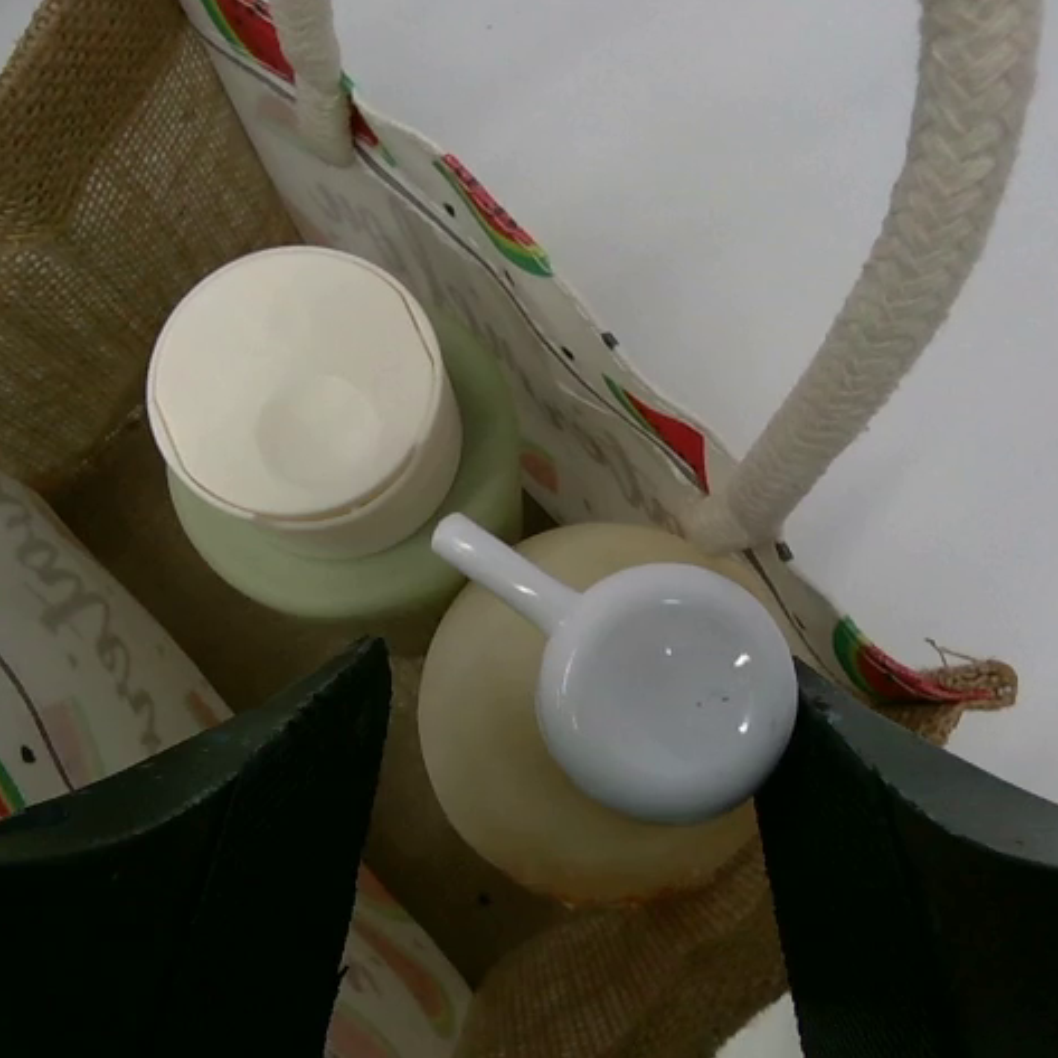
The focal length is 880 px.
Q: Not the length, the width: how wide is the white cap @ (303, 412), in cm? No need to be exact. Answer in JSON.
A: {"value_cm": 5}
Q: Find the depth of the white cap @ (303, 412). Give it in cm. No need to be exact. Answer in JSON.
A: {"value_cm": 14}
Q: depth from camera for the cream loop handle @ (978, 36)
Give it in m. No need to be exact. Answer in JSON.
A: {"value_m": 0.07}
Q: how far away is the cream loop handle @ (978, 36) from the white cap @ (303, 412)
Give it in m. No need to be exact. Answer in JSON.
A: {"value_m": 0.10}
